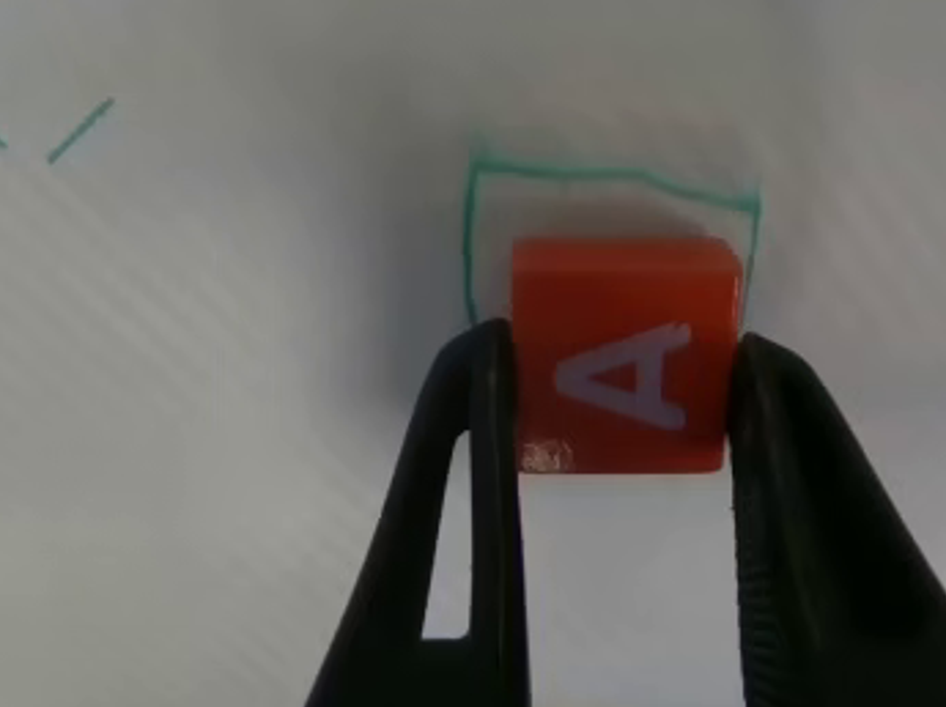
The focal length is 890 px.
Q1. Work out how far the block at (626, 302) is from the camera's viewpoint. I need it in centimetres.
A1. 11.3 cm.

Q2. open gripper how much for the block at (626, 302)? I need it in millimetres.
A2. 28 mm.

